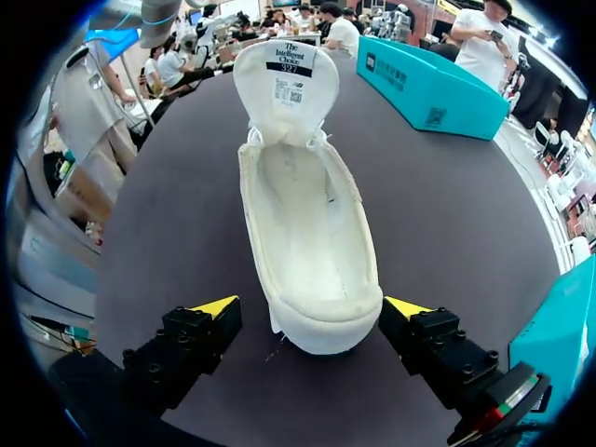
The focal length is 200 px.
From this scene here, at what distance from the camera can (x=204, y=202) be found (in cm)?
23.9

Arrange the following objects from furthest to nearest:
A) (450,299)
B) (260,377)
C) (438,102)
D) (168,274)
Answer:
(438,102), (168,274), (450,299), (260,377)

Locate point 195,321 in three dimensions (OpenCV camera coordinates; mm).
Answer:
(-49, 39, 65)

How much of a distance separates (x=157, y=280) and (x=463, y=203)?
442 mm

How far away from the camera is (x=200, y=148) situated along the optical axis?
300 millimetres

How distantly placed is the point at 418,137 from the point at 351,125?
131 millimetres

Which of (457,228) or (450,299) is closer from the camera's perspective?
(450,299)

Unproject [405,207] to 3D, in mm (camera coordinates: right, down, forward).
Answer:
(119, -28, 228)

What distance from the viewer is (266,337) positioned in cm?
16.5

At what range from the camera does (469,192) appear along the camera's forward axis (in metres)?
0.24

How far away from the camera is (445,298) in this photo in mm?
173

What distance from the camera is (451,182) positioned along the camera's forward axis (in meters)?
0.25

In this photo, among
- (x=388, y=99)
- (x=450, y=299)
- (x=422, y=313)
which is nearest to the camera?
(x=422, y=313)

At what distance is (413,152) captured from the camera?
278 millimetres

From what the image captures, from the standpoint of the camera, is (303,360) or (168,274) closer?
(303,360)

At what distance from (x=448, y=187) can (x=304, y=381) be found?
31.6cm

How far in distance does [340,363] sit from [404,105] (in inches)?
17.67

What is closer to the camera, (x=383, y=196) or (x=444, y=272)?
(x=444, y=272)

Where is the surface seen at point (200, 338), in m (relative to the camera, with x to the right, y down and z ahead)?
(-0.046, 0.046, 0.063)

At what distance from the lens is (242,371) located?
148 millimetres

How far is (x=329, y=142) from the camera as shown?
287 millimetres

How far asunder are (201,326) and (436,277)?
223 mm

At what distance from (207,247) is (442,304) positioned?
0.28 meters
